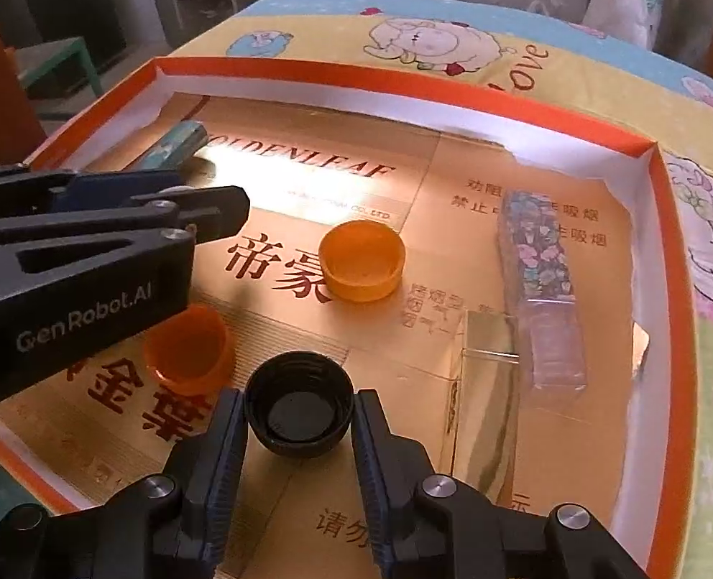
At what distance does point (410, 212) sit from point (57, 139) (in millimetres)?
190

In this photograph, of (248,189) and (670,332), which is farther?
(248,189)

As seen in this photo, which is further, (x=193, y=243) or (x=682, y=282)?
(x=682, y=282)

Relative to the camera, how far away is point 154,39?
2.25 metres

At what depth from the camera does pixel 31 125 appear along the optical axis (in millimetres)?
241

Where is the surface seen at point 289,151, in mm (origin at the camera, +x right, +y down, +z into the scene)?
(-32, -69, 212)

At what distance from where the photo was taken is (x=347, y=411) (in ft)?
0.38

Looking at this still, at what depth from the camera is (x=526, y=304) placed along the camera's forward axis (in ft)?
0.44

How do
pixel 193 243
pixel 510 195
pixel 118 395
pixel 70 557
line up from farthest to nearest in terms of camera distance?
pixel 510 195
pixel 118 395
pixel 193 243
pixel 70 557

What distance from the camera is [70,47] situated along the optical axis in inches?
43.39

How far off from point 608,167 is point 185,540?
224mm

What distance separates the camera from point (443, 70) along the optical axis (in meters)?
0.27

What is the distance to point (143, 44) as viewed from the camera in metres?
2.30

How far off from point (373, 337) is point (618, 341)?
0.09 m

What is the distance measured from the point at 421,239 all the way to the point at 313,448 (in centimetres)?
9.5

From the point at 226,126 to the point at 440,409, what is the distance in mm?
187

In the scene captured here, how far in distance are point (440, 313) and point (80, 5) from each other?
9.222ft

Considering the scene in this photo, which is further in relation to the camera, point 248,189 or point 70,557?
point 248,189

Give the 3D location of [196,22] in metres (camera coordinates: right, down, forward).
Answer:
(-0.712, -1.259, 1.705)

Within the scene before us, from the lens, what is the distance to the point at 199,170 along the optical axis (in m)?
0.20

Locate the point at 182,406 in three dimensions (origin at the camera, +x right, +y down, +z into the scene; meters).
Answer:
(-0.057, 0.040, 0.137)

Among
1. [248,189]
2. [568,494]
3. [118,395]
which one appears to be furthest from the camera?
[248,189]

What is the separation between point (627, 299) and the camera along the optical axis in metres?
0.15
